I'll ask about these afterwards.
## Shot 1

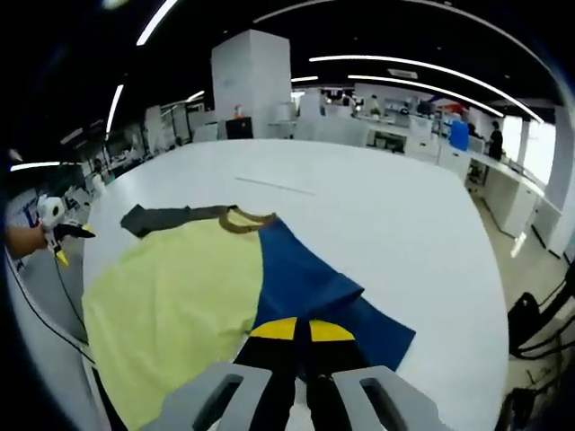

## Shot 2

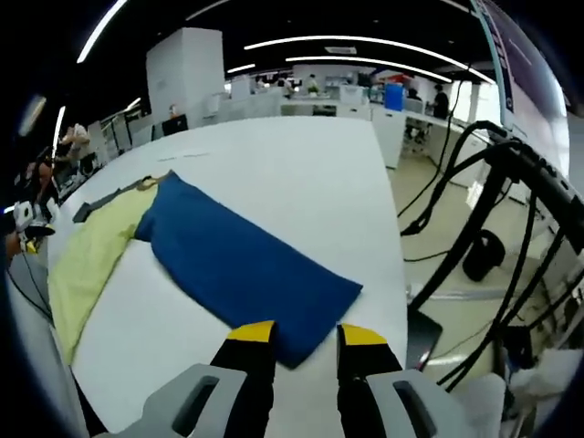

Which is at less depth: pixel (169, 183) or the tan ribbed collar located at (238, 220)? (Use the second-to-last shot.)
The tan ribbed collar located at (238, 220) is closer to the camera.
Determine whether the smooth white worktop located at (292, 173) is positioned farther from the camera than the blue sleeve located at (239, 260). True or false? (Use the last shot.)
true
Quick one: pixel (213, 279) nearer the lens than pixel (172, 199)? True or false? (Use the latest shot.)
true
